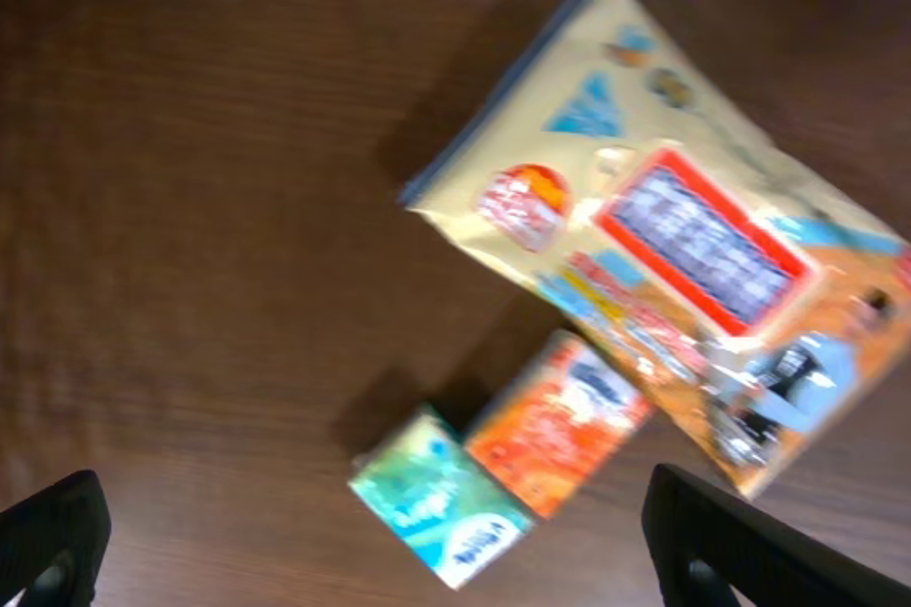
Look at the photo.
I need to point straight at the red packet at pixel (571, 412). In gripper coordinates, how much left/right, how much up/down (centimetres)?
right 8.9; down 8.3
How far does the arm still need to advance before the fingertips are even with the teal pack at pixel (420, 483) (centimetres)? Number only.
12.4
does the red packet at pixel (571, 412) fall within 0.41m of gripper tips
Yes
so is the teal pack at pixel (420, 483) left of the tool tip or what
No
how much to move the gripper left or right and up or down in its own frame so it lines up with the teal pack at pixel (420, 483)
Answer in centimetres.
right 2.0; down 11.7
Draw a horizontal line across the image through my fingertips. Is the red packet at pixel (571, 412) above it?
Yes
